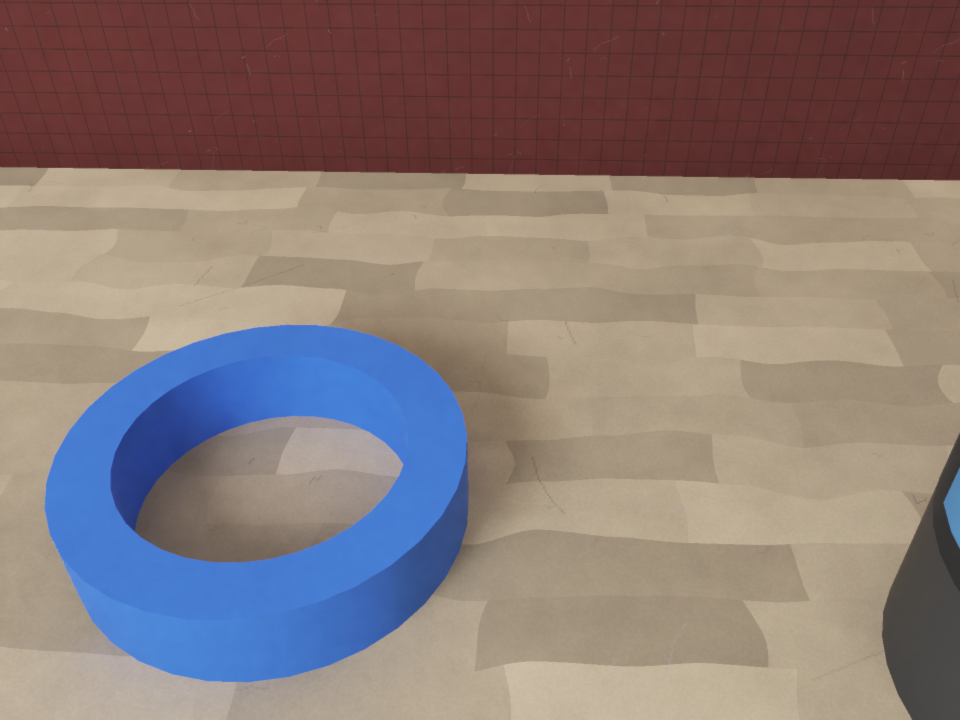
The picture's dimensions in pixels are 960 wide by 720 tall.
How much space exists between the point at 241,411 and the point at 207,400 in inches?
0.49

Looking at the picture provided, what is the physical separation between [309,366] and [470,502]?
2.48 inches

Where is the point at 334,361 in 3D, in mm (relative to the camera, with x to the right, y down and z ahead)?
(-42, 0, 260)

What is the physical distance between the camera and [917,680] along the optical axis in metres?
0.193

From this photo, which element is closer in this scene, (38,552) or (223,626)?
(223,626)

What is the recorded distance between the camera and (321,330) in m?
0.271

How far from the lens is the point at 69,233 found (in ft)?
1.198

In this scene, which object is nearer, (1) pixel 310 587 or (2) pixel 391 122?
(1) pixel 310 587

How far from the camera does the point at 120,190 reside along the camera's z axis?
1.293 ft

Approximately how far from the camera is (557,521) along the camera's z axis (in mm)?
243

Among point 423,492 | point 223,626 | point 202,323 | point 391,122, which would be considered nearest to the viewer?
point 223,626

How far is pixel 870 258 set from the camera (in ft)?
1.130

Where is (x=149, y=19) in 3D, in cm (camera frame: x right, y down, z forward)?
(-23.5, -24.2, 63.2)

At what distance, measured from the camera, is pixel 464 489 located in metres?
0.231

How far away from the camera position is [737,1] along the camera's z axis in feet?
1.984

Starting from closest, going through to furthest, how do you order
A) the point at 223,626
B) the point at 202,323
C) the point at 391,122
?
the point at 223,626, the point at 202,323, the point at 391,122

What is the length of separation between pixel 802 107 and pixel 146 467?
55.9 centimetres

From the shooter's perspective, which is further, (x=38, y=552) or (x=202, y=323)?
(x=202, y=323)

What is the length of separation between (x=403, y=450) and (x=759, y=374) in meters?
0.120

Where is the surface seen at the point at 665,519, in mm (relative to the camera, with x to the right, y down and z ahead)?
(51, 43, 243)

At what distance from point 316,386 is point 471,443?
50 mm

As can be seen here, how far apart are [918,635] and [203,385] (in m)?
0.194

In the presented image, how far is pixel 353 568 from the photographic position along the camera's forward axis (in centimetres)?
20.1
